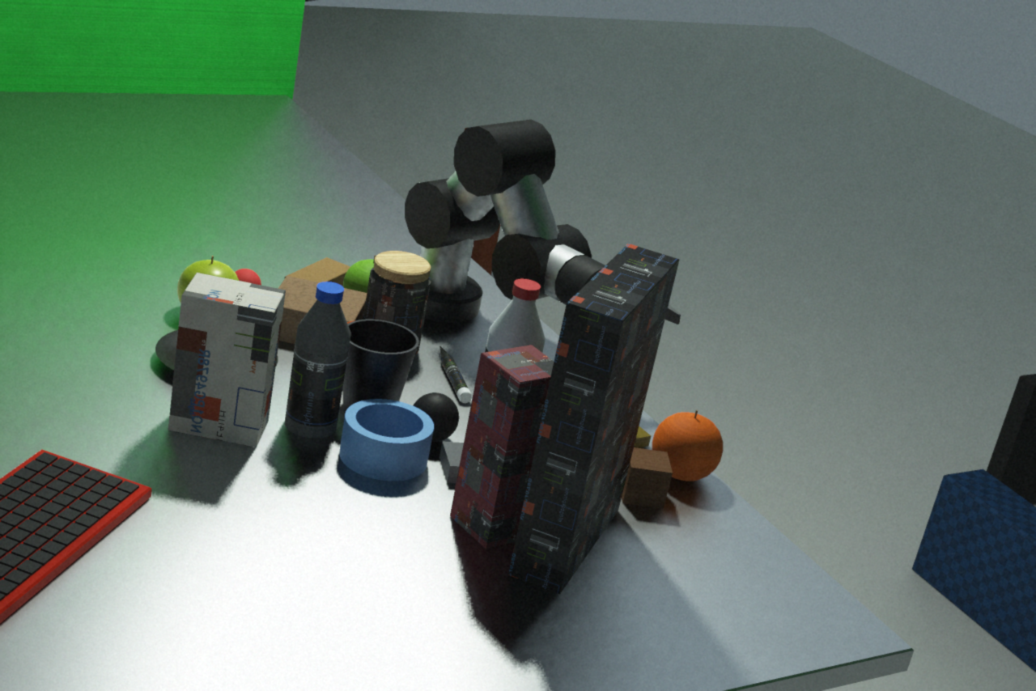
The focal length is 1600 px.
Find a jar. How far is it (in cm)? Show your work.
Pixel: (399, 290)
Opposite edges: (366, 295), (425, 306)
Size in pixels = sqrt((425 - 366)**2 + (306 - 295)**2) = 60 px
Real size ~ 7.4 cm
Depth = focal length * real size / size in pixels = 1600 * 7.4 / 60 = 197.3 cm
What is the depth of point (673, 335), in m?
4.230
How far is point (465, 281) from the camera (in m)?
2.175
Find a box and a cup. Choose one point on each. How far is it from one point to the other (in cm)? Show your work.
Box: at (592, 414), depth ~ 153.5 cm
Cup: at (377, 361), depth ~ 182.6 cm
Difference in the image plane ~ 23.6 cm
Depth difference = 182.6 - 153.5 = 29.1 cm
Straight-line distance = sqrt(difference in the image plane**2 + depth difference**2) = sqrt(23.6**2 + 29.1**2) = 37.5 cm
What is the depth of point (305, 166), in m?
2.606
